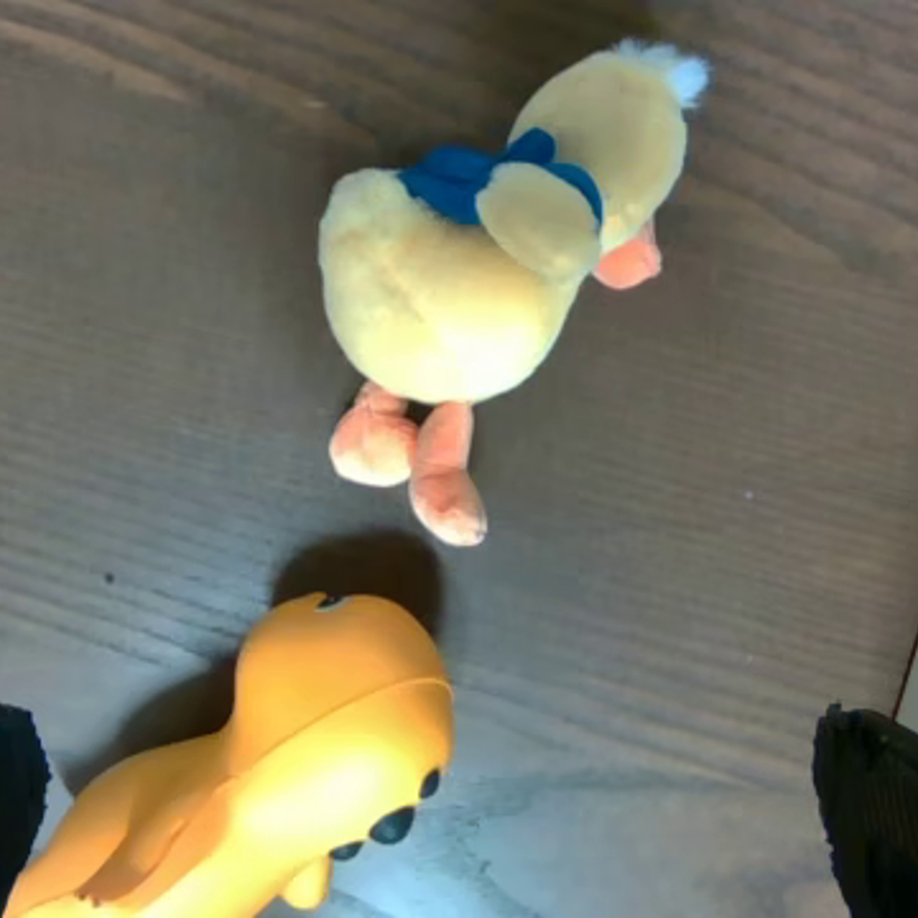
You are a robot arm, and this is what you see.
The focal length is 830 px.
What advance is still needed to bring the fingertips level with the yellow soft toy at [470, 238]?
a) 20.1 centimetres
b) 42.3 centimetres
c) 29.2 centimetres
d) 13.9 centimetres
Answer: d)
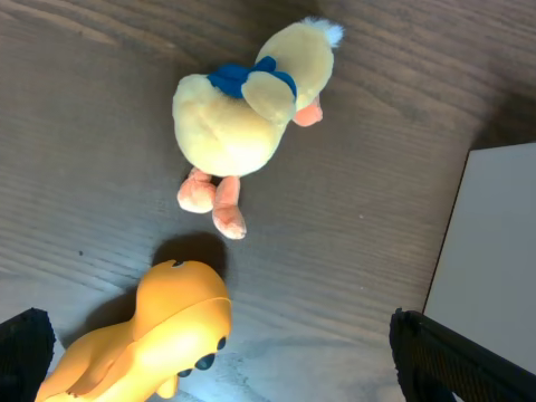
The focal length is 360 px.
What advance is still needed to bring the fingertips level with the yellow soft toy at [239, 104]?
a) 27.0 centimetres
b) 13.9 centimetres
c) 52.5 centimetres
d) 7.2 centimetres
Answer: b)
